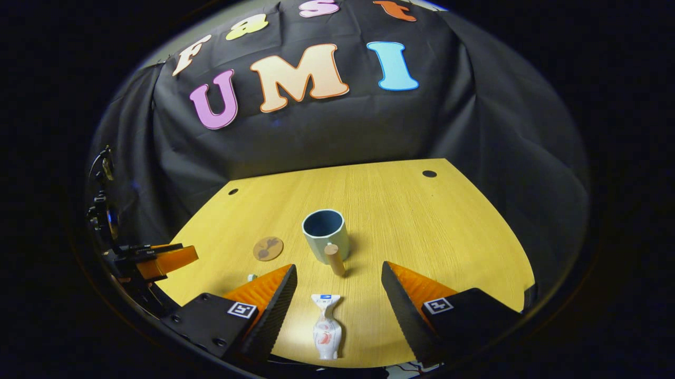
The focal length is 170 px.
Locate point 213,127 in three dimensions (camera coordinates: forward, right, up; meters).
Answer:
(0.608, -0.614, 0.380)

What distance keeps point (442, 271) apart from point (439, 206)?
21.9cm

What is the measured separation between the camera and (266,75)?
1.615 ft

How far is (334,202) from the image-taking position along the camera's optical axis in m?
0.494

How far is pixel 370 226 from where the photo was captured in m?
0.386

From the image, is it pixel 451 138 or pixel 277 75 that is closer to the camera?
pixel 277 75

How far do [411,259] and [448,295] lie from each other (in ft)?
0.756

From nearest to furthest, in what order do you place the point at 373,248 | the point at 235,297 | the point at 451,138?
the point at 235,297
the point at 373,248
the point at 451,138

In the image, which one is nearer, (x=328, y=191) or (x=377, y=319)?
(x=377, y=319)

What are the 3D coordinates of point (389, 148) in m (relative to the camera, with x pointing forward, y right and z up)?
(0.697, 0.229, 0.235)

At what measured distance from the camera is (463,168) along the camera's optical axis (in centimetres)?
70.9

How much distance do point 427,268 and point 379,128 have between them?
2.015ft

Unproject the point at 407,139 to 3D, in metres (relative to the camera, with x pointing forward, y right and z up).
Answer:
(0.668, 0.309, 0.281)

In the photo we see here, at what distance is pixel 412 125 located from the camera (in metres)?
0.626

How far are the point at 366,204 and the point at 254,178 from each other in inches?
24.46

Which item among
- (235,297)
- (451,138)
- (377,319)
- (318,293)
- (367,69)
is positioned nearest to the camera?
(235,297)

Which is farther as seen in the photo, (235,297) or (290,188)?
(290,188)

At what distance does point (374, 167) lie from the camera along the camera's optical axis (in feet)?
2.202

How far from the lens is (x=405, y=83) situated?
512mm

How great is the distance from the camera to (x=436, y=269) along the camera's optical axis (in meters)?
0.248

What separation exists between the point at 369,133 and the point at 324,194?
36.1 cm

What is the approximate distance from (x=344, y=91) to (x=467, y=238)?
27.50 inches

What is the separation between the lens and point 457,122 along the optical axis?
593 millimetres
